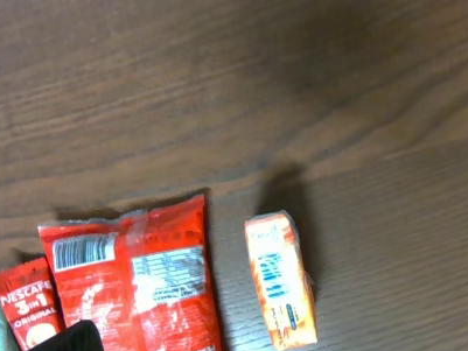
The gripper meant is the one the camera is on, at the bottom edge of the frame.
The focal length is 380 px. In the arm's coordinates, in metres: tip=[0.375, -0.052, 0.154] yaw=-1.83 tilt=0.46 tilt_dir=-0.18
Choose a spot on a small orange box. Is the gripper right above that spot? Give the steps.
Small orange box: at (279, 275)
Spot straight below the gripper: (290, 278)
Gap right in the picture ≈ -0.007 m
Gap up in the picture ≈ 0.001 m
Picture right, in the arm's axes = (cos(yaw), sin(yaw)) = (cos(-1.83), sin(-1.83)) = (-0.256, -0.967)
Picture up, in the arm's axes = (-sin(yaw), cos(yaw)) = (0.967, -0.256)
Move = gap right * picture right + gap up * picture up = -0.007 * (-0.256, -0.967) + 0.001 * (0.967, -0.256) = (0.003, 0.007) m
New position = tip + move = (0.375, -0.052) + (0.003, 0.007) = (0.378, -0.045) m
Distance to move = sqrt(0.003^2 + 0.007^2) = 0.008 m
Lined up (within 0.02 m)? 0.008 < 0.02, so yes
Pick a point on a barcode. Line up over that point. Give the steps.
Barcode: at (79, 251)
Spot straight below the gripper: (290, 278)
Gap right in the picture ≈ -0.133 m
Gap up in the picture ≈ 0.011 m
Picture right, in the arm's axes = (cos(yaw), sin(yaw)) = (cos(-1.83), sin(-1.83)) = (-0.256, -0.967)
Picture up, in the arm's axes = (-sin(yaw), cos(yaw)) = (0.967, -0.256)
Move = gap right * picture right + gap up * picture up = -0.133 * (-0.256, -0.967) + 0.011 * (0.967, -0.256) = (0.045, 0.126) m
New position = tip + move = (0.375, -0.052) + (0.045, 0.126) = (0.420, 0.074) m
Distance to move = sqrt(0.045^2 + 0.126^2) = 0.134 m
Lined up before moving (within 0.02 m)? 0.134 >= 0.02, so no
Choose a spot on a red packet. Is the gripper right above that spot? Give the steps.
Red packet: at (22, 285)
Spot straight below the gripper: (290, 278)
Gap right in the picture ≈ -0.179 m
Gap up in the picture ≈ -0.012 m
Picture right, in the arm's axes = (cos(yaw), sin(yaw)) = (cos(-1.83), sin(-1.83)) = (-0.256, -0.967)
Picture up, in the arm's axes = (-sin(yaw), cos(yaw)) = (0.967, -0.256)
Move = gap right * picture right + gap up * picture up = -0.179 * (-0.256, -0.967) + (-0.012) * (0.967, -0.256) = (0.034, 0.176) m
New position = tip + move = (0.375, -0.052) + (0.034, 0.176) = (0.409, 0.124) m
Distance to move = sqrt(0.034^2 + 0.176^2) = 0.179 m
Lined up (within 0.02 m)? 0.179 >= 0.02, so no
